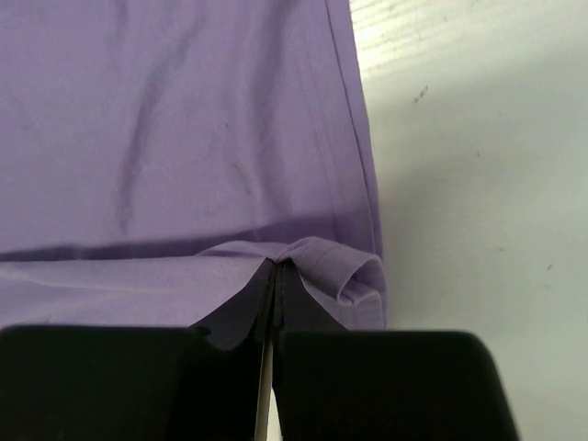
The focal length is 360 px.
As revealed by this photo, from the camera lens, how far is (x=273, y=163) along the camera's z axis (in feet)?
0.635

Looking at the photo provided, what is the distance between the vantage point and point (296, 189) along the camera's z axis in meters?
0.196

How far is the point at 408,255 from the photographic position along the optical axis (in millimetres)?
199

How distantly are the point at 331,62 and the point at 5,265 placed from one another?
25.6cm

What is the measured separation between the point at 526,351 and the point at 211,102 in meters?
0.226

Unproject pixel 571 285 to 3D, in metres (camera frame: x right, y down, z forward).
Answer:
(0.147, 0.031, 0.189)

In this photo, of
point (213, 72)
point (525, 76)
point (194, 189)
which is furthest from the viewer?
point (194, 189)

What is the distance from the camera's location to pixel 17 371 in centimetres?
3.1

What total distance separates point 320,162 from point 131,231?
0.126 meters

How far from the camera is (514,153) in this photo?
6.75 inches

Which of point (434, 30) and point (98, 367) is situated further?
point (434, 30)

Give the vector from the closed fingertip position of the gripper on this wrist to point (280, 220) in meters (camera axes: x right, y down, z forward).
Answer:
(-0.001, -0.019, 0.055)

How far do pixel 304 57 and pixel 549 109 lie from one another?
0.380 ft

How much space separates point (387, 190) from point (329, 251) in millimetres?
54

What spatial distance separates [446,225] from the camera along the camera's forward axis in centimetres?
18.9

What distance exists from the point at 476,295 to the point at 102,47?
243 mm

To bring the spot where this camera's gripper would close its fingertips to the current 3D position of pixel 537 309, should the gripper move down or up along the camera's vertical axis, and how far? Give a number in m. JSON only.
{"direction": "down", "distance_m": 0.029}

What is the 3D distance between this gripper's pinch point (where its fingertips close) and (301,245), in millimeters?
17

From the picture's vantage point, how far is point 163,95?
0.191 m

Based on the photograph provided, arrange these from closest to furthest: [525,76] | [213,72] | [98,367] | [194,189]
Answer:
1. [98,367]
2. [525,76]
3. [213,72]
4. [194,189]

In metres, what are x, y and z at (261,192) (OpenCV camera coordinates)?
(-0.018, -0.019, 0.201)

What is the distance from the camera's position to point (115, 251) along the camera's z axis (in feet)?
0.763

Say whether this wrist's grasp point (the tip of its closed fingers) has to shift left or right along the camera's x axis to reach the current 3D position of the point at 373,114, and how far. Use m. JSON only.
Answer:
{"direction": "right", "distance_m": 0.045}

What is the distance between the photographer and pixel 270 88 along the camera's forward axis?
18.1 cm

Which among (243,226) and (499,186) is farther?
(243,226)

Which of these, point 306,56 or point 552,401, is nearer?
point 306,56

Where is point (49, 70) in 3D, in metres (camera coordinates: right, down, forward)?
(-0.136, -0.086, 0.197)
